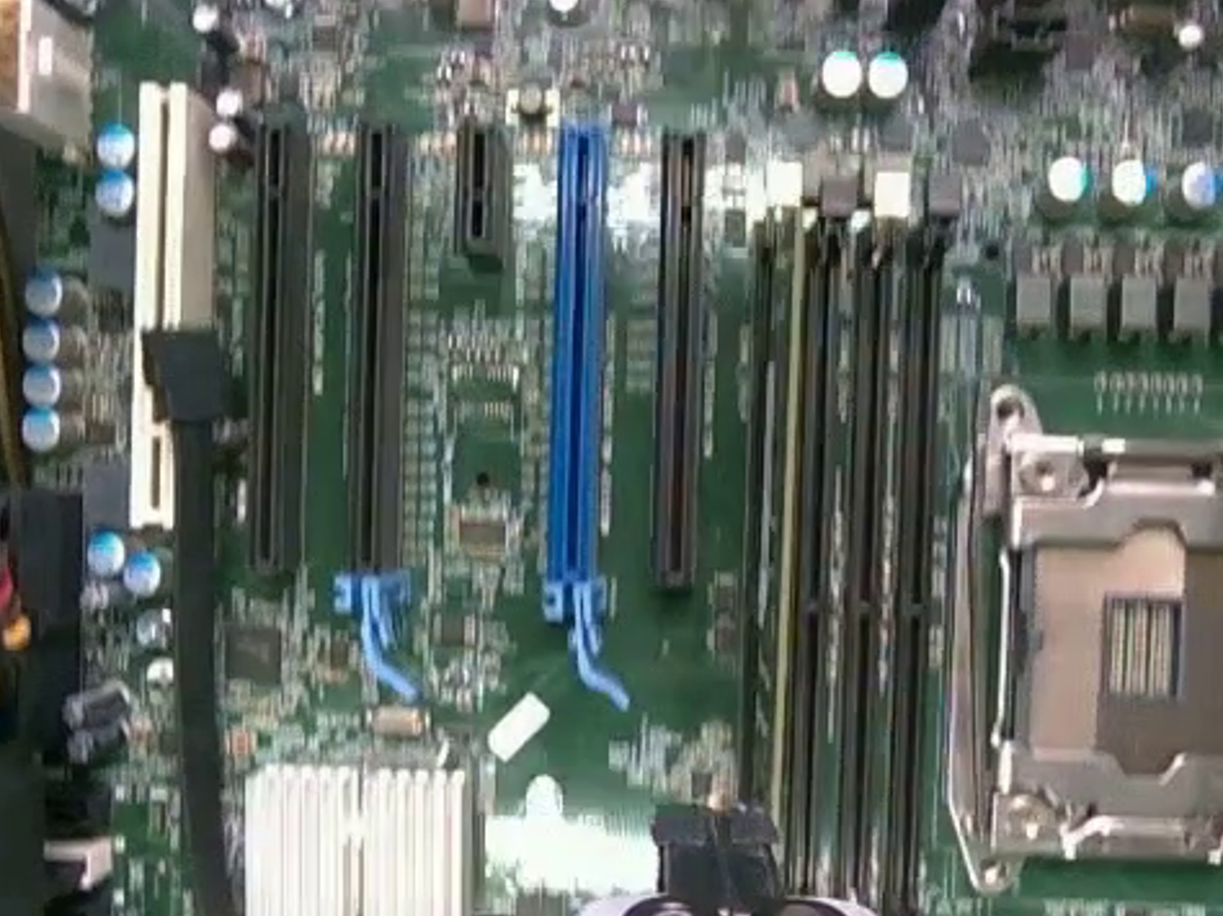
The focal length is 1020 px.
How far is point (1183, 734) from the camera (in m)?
0.204
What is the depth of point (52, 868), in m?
0.205
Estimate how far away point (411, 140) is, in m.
0.209
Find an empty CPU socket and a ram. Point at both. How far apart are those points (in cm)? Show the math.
Empty CPU socket: at (1146, 641), depth ≈ 20.5 cm
Ram: at (793, 566), depth ≈ 20.7 cm
Difference across the image ≈ 7.3 cm
Depth difference = 20.7 - 20.5 = 0.2 cm
Total distance = sqrt(difference across the image^2 + depth difference^2) = sqrt(7.3^2 + 0.2^2) = 7.3 cm
